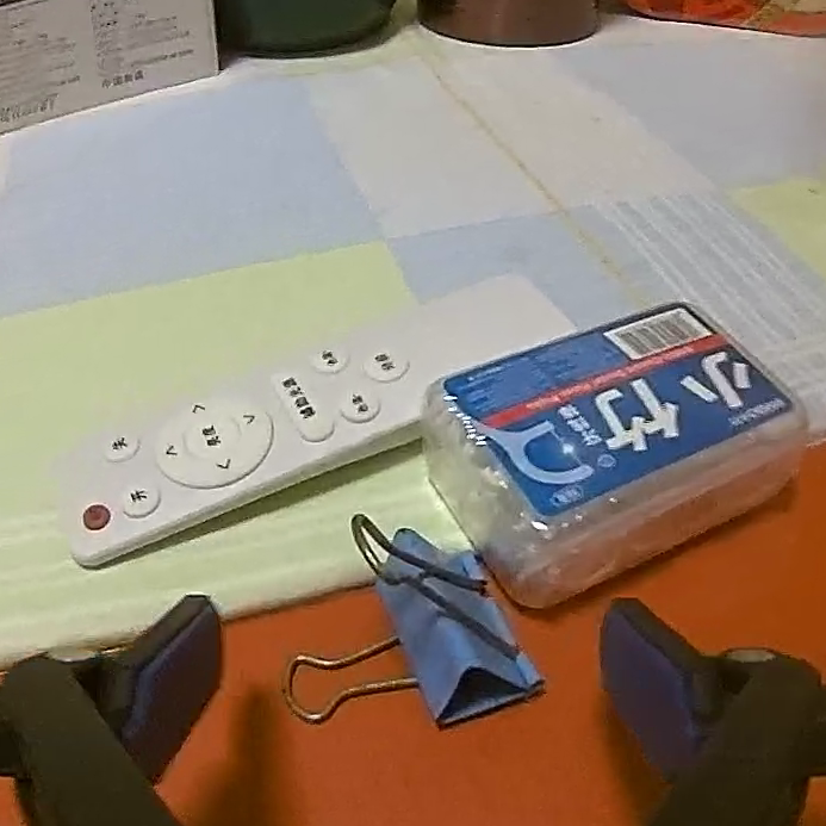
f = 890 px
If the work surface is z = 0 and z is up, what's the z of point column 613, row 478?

About 3.0 centimetres

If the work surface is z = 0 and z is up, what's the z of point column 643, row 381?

About 3.2 centimetres

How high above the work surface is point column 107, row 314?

About 0.0 centimetres

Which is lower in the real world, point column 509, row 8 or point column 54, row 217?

Point column 54, row 217

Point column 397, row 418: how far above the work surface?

About 1.6 centimetres

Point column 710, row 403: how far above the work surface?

About 3.1 centimetres

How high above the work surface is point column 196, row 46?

About 1.8 centimetres

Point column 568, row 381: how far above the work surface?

About 3.1 centimetres

